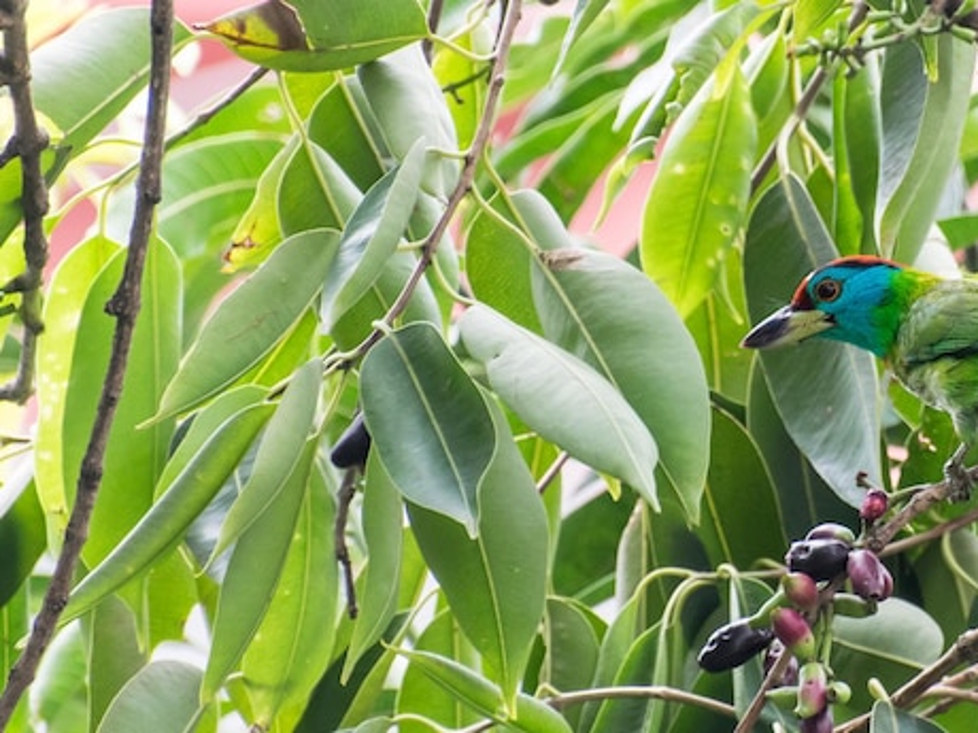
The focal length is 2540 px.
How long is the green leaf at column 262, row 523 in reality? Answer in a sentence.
I make the green leaf at column 262, row 523 about 14.1 centimetres.
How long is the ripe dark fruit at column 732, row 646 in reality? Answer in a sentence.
I make the ripe dark fruit at column 732, row 646 about 3.2 centimetres.
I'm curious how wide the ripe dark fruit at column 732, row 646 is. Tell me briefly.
Around 1.6 centimetres, I'd say.
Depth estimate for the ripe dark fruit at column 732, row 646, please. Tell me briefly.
Looks like 101.8 centimetres.
